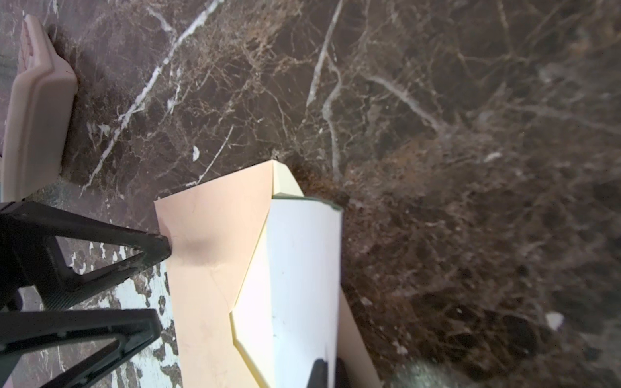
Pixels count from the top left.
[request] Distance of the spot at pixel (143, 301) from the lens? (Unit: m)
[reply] Somewhere near 0.215 metres.
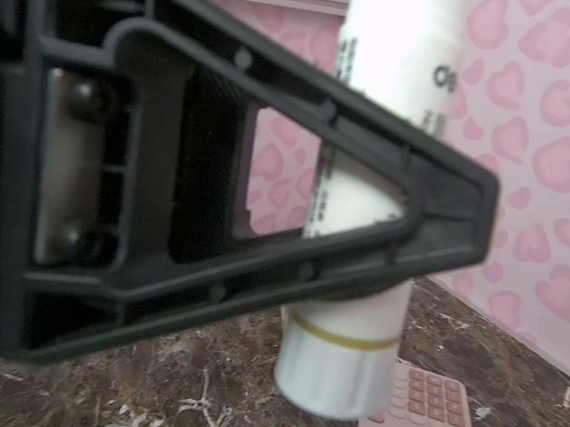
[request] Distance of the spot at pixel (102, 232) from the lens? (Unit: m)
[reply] Somewhere near 0.071 metres.
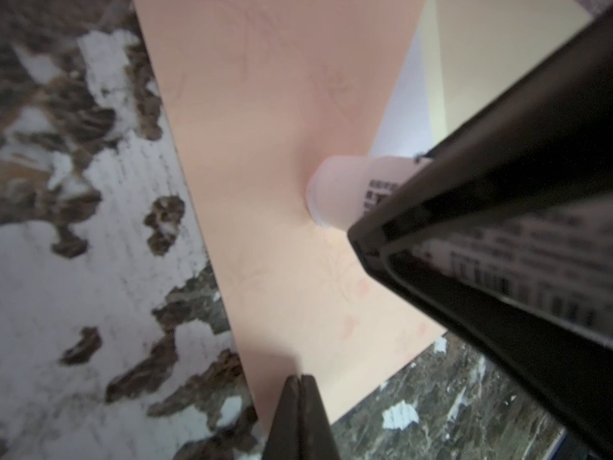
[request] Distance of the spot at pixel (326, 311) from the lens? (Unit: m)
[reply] Somewhere near 0.102 metres.
